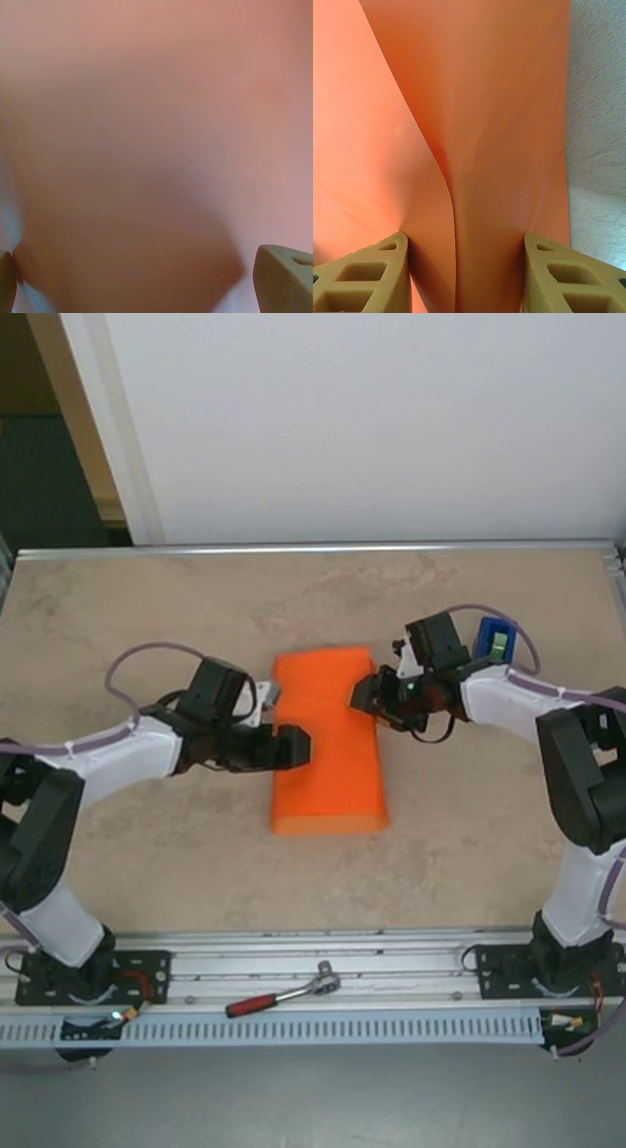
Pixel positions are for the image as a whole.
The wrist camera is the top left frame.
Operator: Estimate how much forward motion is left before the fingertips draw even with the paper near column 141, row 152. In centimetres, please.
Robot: 1.1 centimetres
